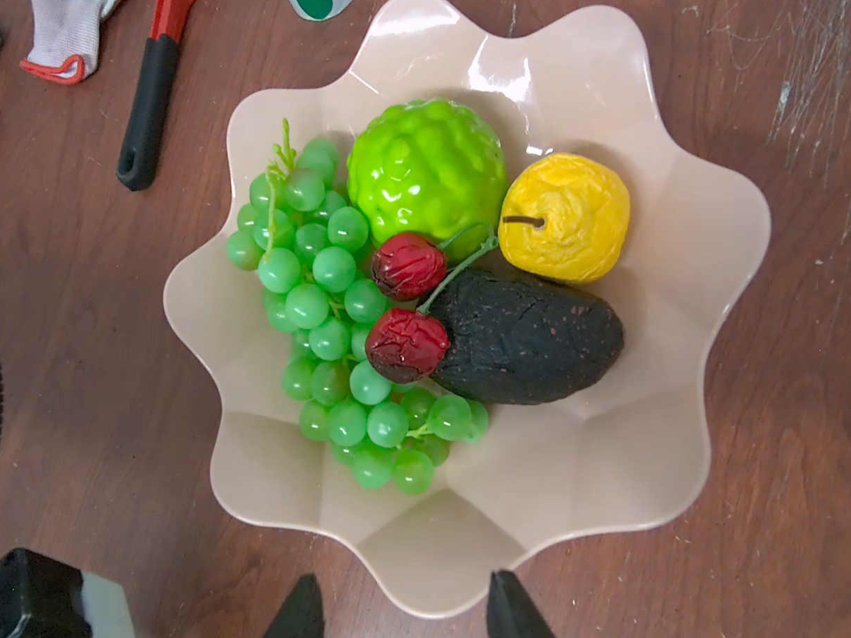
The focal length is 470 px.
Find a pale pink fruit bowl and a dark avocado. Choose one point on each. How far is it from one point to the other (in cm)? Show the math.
Pale pink fruit bowl: pixel (706, 227), depth ~ 18.0 cm
Dark avocado: pixel (531, 340), depth ~ 18.5 cm
Difference in the image plane ~ 7.8 cm
Depth difference = 18.5 - 18.0 = 0.5 cm
Total distance = sqrt(difference in the image plane**2 + depth difference**2) = sqrt(7.8**2 + 0.5**2) = 7.8 cm
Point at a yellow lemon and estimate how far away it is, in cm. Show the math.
Pixel: (567, 218)
Edge pixels: (504, 197), (626, 238)
Apparent size = sqrt((626 - 504)**2 + (238 - 197)**2) = 129 px
True size ~ 5.2 cm
Depth = focal length * true size / apparent size = 470 * 5.2 / 129 = 18.9 cm
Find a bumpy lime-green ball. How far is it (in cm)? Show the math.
Pixel: (426, 166)
Edge pixels: (348, 159), (504, 193)
Apparent size = sqrt((504 - 348)**2 + (193 - 159)**2) = 160 px
True size ~ 7.0 cm
Depth = focal length * true size / apparent size = 470 * 7.0 / 160 = 20.6 cm
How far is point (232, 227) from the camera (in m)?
0.249
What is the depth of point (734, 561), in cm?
20.4
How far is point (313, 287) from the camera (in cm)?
20.0
